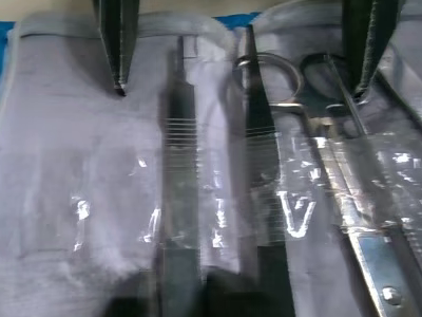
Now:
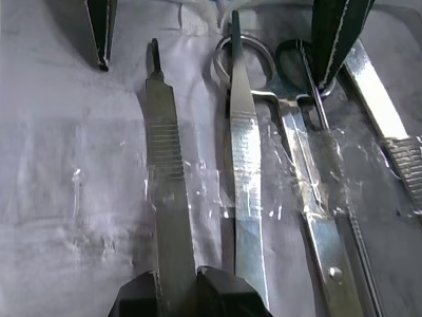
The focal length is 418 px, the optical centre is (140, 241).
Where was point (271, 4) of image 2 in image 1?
[293, 26]
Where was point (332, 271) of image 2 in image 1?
[387, 292]
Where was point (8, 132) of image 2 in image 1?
[17, 163]
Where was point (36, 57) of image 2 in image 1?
[49, 93]
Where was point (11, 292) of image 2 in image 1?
out of view
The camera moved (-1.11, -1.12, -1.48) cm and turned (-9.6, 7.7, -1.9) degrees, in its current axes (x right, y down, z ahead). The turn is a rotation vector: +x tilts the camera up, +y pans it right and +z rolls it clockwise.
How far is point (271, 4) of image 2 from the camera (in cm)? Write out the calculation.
Same point in image 1: (293, 26)
Lens distortion: small
Without the rotation = (293, 26) rotated by (9.6, -7.7, 1.9) degrees = (253, -55)
Disparity in y = -55 - 4 = -59 px
Pixels from centre = -55 - 241 = -296 px
Depth = (focal length · move down - pixels from centre · move ahead) / disparity = (418 · (-1.12) - (-296) · (-1.48)) / (-59) = (-468.16 - 438.08) / (-59) = -906.24 / (-59) = 15.4 cm
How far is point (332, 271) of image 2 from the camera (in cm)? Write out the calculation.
Same point in image 1: (387, 292)
Lens distortion: small
Without the rotation = (387, 292) rotated by (9.6, -7.7, 1.9) degrees = (314, 227)
Disparity in y = 227 - 271 = -44 px
Pixels from centre = 227 - 241 = -14 px
Depth = (focal length · move down - pixels from centre · move ahead) / disparity = (418 · (-1.12) - (-14) · (-1.48)) / (-44) = (-468.16 - 20.72) / (-44) = -488.88 / (-44) = 11.1 cm
